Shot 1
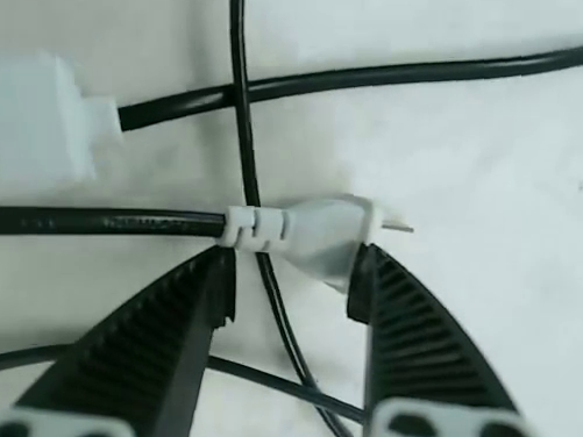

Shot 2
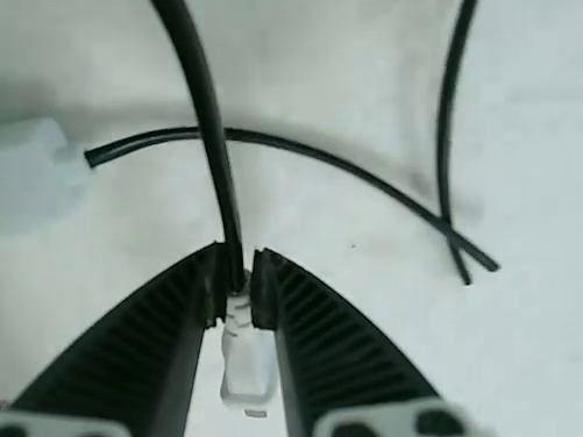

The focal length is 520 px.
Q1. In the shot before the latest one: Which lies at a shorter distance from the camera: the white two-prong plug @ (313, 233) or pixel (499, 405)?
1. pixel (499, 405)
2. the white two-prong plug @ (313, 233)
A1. 1

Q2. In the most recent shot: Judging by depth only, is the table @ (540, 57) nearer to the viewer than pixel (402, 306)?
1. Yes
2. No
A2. 1

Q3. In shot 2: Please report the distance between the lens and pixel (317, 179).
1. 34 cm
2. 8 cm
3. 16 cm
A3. 3

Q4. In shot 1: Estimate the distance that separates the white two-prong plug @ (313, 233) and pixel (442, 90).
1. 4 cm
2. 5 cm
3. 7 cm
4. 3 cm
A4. 2

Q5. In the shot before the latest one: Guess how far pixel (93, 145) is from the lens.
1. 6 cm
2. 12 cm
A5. 2

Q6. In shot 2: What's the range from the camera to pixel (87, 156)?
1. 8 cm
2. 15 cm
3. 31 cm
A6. 2

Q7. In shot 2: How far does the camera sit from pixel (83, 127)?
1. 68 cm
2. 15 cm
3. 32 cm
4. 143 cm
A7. 2

